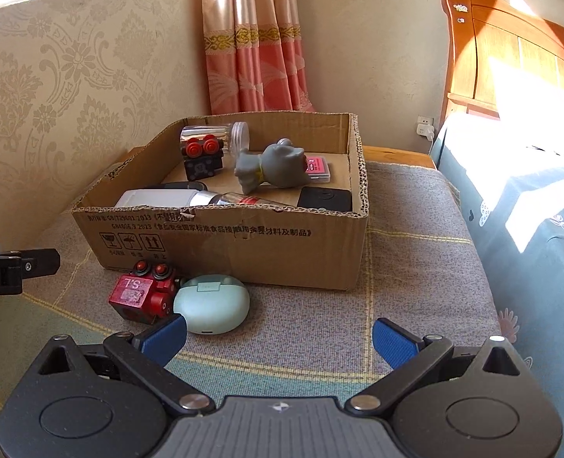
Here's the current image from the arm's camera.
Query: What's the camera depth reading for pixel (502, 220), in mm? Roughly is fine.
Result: 623mm
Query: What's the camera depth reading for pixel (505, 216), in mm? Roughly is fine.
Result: 609mm
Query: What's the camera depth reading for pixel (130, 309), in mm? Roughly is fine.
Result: 197mm
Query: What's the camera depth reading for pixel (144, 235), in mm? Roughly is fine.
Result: 215mm
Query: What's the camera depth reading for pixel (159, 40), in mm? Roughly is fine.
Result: 554mm
